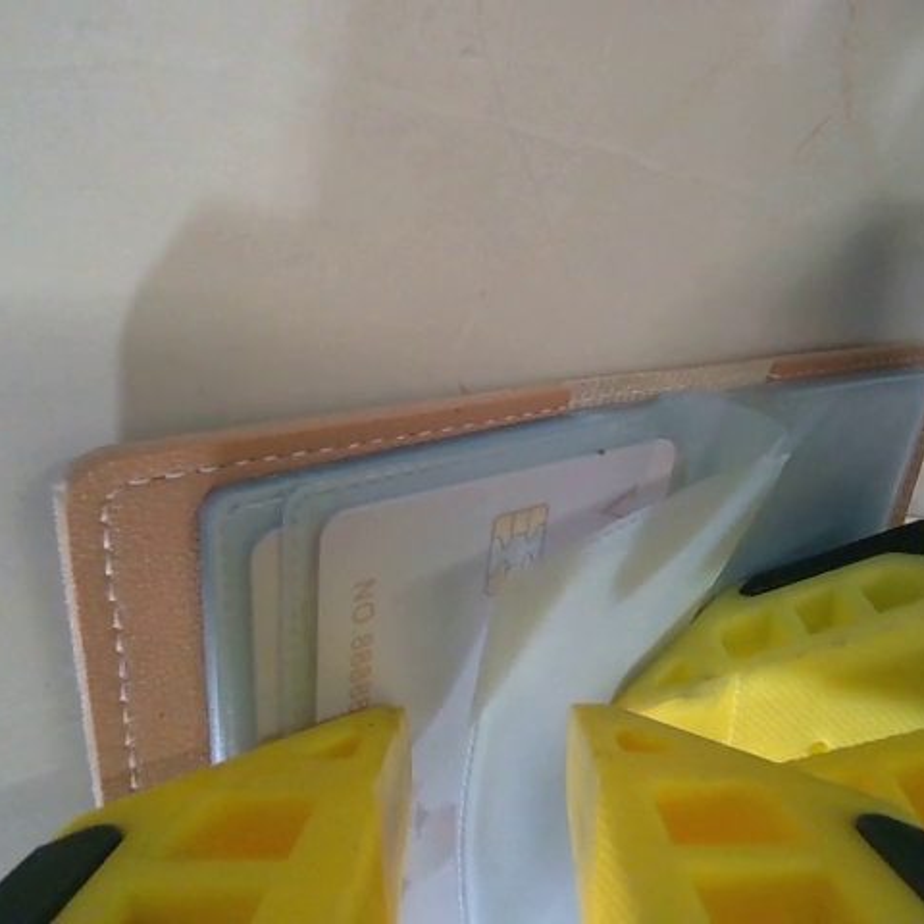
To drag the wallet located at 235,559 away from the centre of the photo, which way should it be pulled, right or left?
Left

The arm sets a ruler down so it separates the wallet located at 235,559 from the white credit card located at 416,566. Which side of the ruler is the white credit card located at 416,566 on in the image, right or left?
Right

